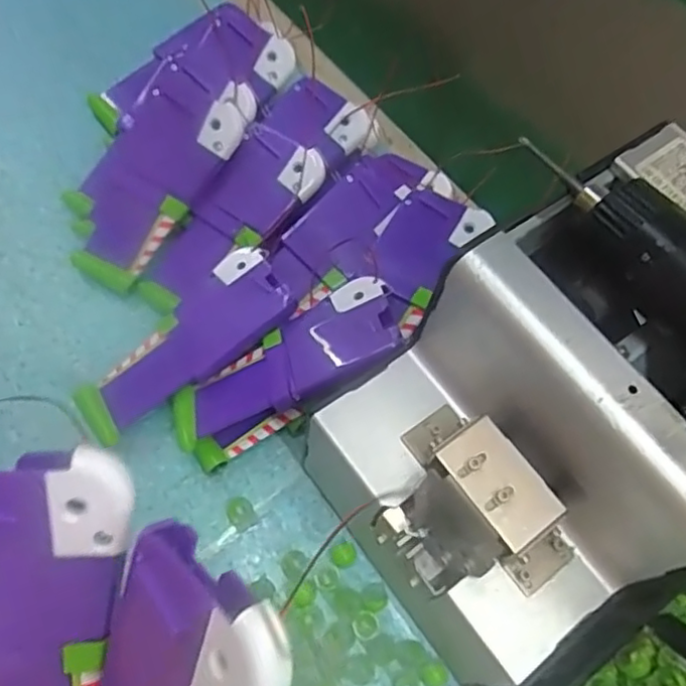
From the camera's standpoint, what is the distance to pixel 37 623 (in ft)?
0.587

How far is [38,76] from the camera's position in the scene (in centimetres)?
43.4

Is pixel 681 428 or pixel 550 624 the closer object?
pixel 681 428

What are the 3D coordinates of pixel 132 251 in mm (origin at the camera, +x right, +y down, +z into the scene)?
(-115, -50, 362)

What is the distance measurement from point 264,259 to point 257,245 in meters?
0.010

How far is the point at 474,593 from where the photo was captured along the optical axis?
0.241 m

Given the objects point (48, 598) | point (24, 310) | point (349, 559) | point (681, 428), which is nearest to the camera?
point (48, 598)

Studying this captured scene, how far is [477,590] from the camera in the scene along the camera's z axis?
242mm

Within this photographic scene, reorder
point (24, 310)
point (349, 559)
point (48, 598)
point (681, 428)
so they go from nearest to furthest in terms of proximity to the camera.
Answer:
point (48, 598), point (681, 428), point (349, 559), point (24, 310)

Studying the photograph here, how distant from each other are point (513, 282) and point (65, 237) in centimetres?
26.1

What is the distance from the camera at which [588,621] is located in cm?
23.9

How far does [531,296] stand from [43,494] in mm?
160

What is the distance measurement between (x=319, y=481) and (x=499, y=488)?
0.388ft

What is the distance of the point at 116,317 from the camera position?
361mm

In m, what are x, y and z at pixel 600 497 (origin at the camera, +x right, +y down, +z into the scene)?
(0.097, 0.058, 0.249)

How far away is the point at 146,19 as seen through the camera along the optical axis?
438mm

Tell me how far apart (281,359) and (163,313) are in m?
0.075

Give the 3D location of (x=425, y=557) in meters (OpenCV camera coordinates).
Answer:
(0.031, 0.081, 0.251)

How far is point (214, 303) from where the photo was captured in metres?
0.346

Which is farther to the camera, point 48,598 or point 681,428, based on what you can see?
point 681,428

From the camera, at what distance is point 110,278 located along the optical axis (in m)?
0.364

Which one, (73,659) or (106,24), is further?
(106,24)
